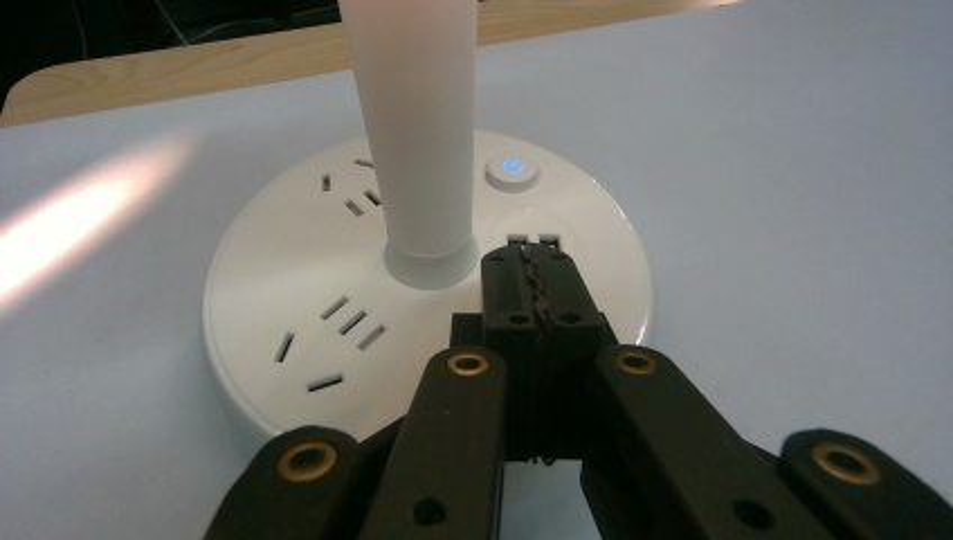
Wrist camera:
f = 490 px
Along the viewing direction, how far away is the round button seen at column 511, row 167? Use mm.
Around 148 millimeters.

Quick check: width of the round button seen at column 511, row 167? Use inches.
Around 0.6 inches.

